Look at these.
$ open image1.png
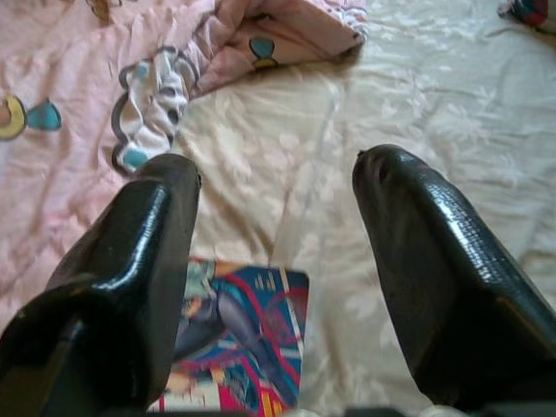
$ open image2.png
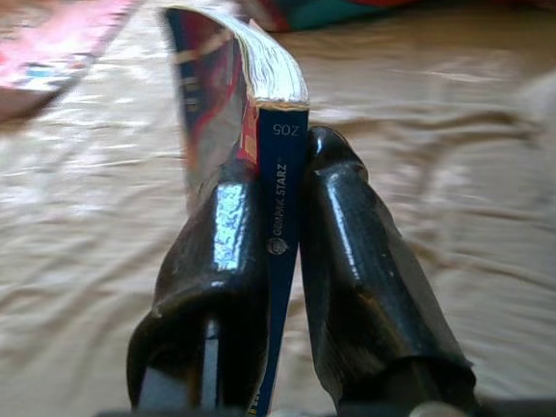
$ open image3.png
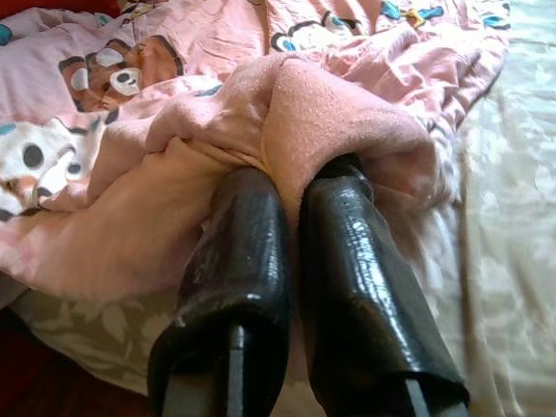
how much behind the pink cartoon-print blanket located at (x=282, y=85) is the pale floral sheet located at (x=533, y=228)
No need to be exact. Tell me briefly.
Around 0.34 m, I think.
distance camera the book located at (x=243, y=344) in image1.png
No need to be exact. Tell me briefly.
Around 0.32 m.
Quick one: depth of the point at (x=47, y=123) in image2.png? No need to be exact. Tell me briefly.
Depth: 0.72 m.
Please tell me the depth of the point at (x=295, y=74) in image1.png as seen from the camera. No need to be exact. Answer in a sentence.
It's 0.62 m away.
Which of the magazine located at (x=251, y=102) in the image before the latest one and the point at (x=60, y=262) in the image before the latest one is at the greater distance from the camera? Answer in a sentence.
I'd go with the point at (x=60, y=262) in the image before the latest one.
